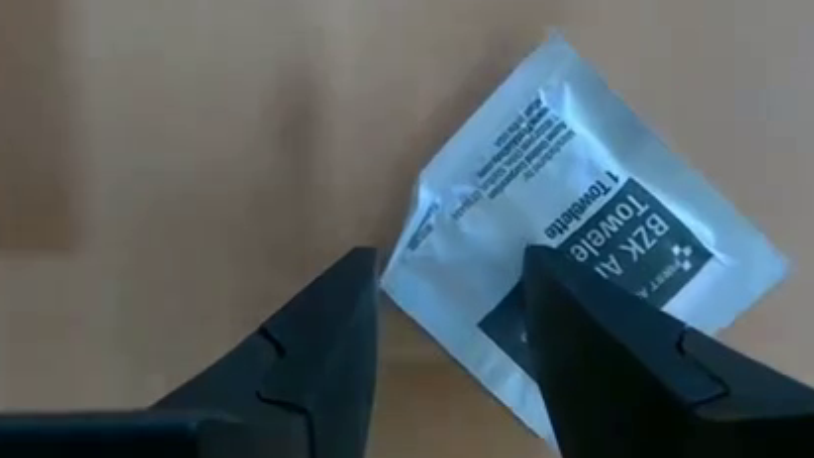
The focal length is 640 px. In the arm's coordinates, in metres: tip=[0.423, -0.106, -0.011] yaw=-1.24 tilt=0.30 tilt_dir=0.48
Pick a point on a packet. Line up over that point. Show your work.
Packet: at (555, 173)
Where the gripper would land: (461, 271)
Offset right in the picture ≈ 0.013 m
Offset up in the picture ≈ 0.018 m
Picture right, in the arm's axes = (cos(yaw), sin(yaw)) = (cos(-1.24), sin(-1.24)) = (0.325, -0.946)
Picture up, in the arm's axes = (-sin(yaw), cos(yaw)) = (0.946, 0.325)
Move = offset right × picture right + offset up × picture up = 0.013 × (0.325, -0.946) + 0.018 × (0.946, 0.325) = (0.021, -0.006) m
New position = tip + move = (0.423, -0.106) + (0.021, -0.006) = (0.444, -0.112) m
Length of the move = √(0.021² + (-0.006)²) = 0.022 m
Lined up before moving (within 0.02 m)? 0.022 ≥ 0.02, so no
